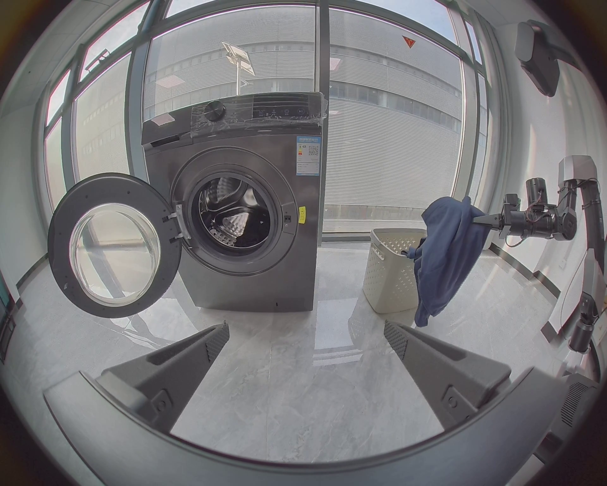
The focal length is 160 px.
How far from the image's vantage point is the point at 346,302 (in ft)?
2.639

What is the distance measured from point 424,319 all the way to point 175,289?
1.215 m

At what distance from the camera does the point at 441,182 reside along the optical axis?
126.9 cm

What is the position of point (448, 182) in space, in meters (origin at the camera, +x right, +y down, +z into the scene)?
(1.479, -0.612, 1.273)

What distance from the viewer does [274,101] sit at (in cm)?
34.4

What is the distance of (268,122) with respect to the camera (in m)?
0.368

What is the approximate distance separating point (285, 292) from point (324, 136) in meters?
0.940

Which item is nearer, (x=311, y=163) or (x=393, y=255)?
(x=311, y=163)

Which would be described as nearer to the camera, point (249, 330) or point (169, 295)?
point (249, 330)

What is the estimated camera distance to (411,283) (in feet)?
2.035

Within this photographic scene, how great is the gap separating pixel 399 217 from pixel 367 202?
0.403 m

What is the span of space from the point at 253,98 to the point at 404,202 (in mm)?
1474

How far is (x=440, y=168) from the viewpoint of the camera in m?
1.202

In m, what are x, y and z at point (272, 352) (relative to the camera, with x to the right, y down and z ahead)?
(-0.119, 0.430, 0.564)

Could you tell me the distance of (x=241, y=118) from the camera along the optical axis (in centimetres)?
35.5

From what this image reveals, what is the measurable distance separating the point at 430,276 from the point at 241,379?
68.3 cm

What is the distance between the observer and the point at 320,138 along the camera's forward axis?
0.402 metres

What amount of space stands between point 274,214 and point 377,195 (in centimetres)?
112.5

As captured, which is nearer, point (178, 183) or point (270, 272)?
point (178, 183)

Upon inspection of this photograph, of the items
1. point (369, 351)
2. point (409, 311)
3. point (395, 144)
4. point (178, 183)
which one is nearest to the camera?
point (178, 183)

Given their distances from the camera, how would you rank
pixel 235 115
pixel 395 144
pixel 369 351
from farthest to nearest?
pixel 395 144 > pixel 369 351 > pixel 235 115

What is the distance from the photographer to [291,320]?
70.8cm

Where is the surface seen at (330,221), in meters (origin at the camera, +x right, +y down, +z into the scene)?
(0.235, -0.177, 1.395)
